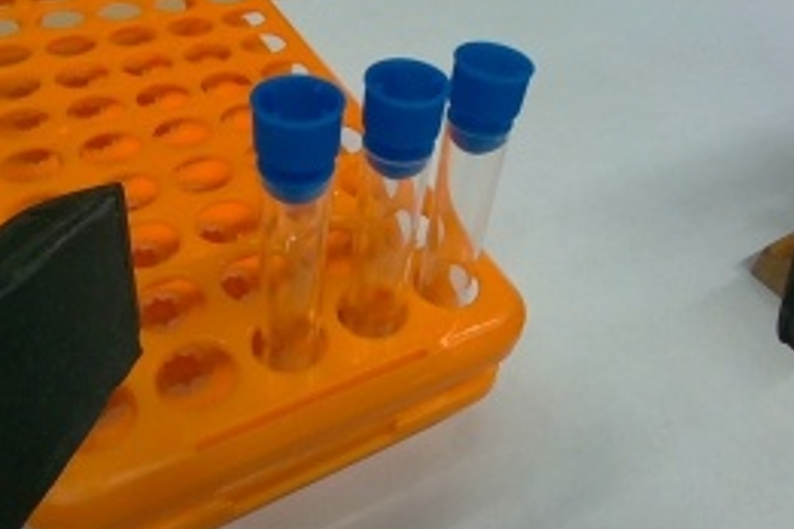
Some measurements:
<question>After turning this image 90 degrees to the left, is the orange rack @ 111,59 in the top or bottom half?</question>
<answer>bottom</answer>
<question>If this photo were rotated 90 degrees counterclockwise, would the blue cap @ 299,101 be above or below the blue-capped tube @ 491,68?</question>
<answer>below</answer>
<question>Is it untrue that the blue-capped tube is not right of the blue cap @ 299,101?</question>
<answer>yes</answer>
